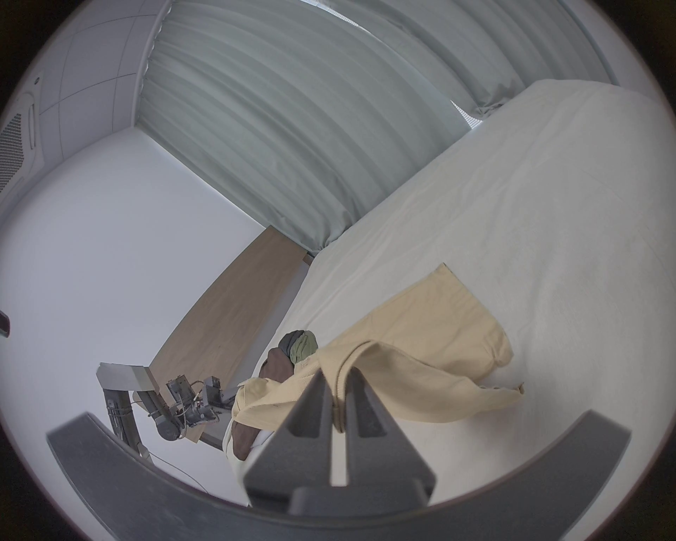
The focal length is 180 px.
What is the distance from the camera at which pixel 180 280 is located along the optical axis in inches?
35.42

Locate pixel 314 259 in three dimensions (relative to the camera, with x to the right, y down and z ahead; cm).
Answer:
(-18.3, -9.8, 149.2)

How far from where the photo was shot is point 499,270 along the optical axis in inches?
9.13

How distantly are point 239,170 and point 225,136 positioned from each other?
286 millimetres

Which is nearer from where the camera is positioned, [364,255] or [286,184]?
[364,255]

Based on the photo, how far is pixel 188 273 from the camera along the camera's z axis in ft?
3.099

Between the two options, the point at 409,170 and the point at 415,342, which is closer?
the point at 415,342

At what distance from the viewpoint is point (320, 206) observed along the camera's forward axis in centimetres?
126.0

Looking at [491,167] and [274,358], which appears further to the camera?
[274,358]

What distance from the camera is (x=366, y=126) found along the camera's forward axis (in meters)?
0.832

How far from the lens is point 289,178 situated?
1.153 m

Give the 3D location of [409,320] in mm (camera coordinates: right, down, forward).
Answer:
(134, 91, 318)

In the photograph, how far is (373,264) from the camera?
0.616m

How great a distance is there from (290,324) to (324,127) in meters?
1.104

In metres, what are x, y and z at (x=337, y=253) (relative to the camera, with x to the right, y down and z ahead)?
(0.003, -0.105, 1.084)

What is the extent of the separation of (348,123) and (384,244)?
75.6cm

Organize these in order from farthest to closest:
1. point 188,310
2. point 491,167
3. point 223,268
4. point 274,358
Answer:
point 223,268, point 188,310, point 274,358, point 491,167

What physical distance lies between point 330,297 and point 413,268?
376mm

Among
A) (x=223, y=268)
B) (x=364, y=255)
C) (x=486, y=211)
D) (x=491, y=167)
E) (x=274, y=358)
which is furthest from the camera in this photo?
(x=223, y=268)

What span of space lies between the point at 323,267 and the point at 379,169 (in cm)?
68.3

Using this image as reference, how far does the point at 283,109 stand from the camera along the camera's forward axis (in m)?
0.837

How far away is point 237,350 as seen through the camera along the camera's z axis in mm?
887

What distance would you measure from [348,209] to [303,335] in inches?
35.16
